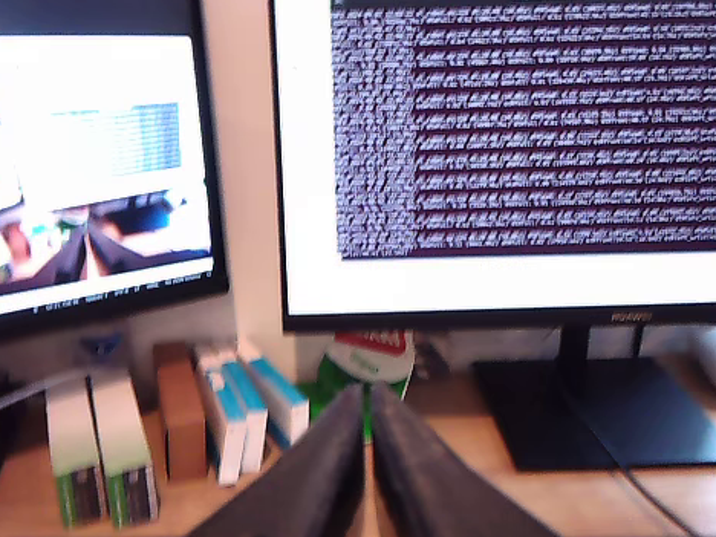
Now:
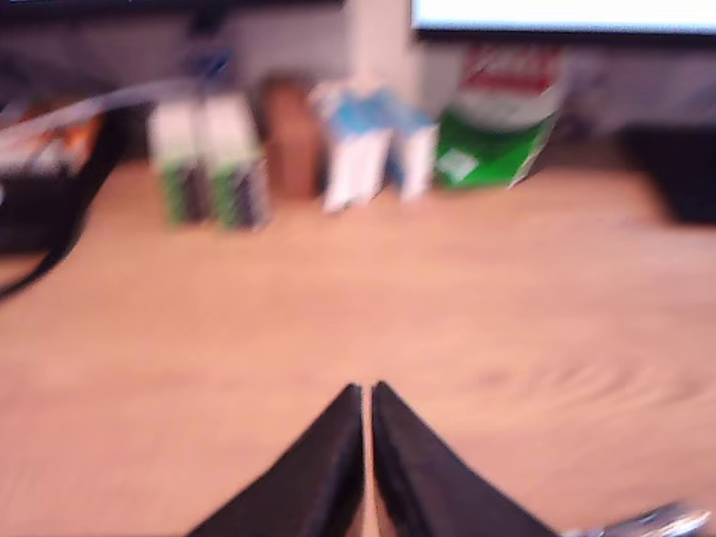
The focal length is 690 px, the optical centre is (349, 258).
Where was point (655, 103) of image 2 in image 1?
[495, 345]
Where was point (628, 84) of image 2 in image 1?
[470, 332]
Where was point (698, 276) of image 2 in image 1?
hidden
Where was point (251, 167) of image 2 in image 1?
[146, 463]
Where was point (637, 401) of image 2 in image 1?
out of view
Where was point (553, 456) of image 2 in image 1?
out of view
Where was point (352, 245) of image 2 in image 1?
hidden
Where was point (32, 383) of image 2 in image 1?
out of view
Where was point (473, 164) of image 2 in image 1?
hidden
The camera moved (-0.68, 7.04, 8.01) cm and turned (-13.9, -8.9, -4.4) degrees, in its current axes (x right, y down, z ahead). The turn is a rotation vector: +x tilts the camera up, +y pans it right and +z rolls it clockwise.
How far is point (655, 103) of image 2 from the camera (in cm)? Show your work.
Same point in image 1: (495, 345)
Lens distortion: small
Corrected for the turn = (495, 345) rotated by (13.9, 8.9, 4.4) degrees = (610, 192)
Parallax in y = 192 − 103 = 89 px
Pixels from centre = 192 − 258 = -66 px
Depth = (focal length × move down − pixels from centre × move ahead) ÷ parallax = (690 × 7.04 − (-66) × 8.01) ÷ 89 = (4857.6 − (-528.66)) ÷ 89 = 5386.26 ÷ 89 = 60.5 cm
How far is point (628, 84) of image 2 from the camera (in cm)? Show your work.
Same point in image 1: (470, 332)
Lens distortion: small
Corrected for the turn = (470, 332) rotated by (13.9, 8.9, 4.4) degrees = (585, 177)
Parallax in y = 177 − 84 = 93 px
Pixels from centre = 177 − 258 = -81 px
Depth = (focal length × move down − pixels from centre × move ahead) ÷ parallax = (690 × 7.04 − (-81) × 8.01) ÷ 93 = (4857.6 − (-648.81)) ÷ 93 = 5506.41 ÷ 93 = 59.2 cm
